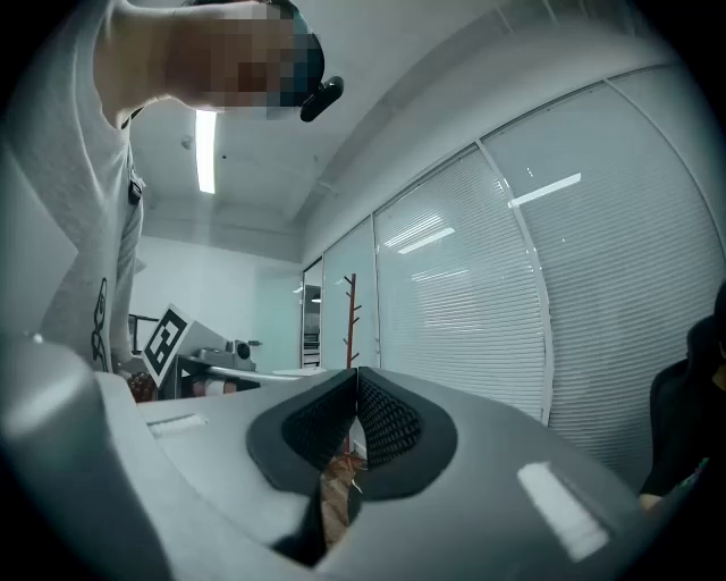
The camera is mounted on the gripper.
- depth of the coat stand at [352, 318] (m): 1.5
- d(the spot at [317, 159], the coat stand at [352, 318]) (m): 2.2
- point-to-point distance the spot at [335, 216]–the spot at [405, 200] (m): 1.3
- depth order the spot at [317, 159] vs the spot at [298, 258] - farther: spot at [298, 258]
- est. distance the spot at [352, 331] to the spot at [386, 132] (m): 2.3
- sensor-to-spot at [352, 331] distance (m): 1.4
